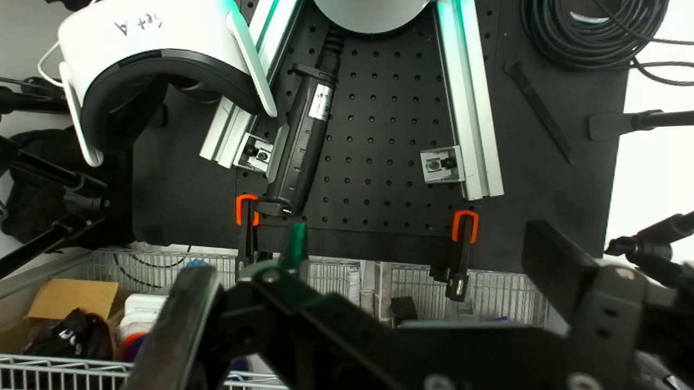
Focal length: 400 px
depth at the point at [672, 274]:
38.8cm
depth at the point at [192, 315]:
9.6cm
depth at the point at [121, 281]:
131.5cm
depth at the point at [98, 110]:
36.2cm
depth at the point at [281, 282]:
11.2cm
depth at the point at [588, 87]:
46.5cm
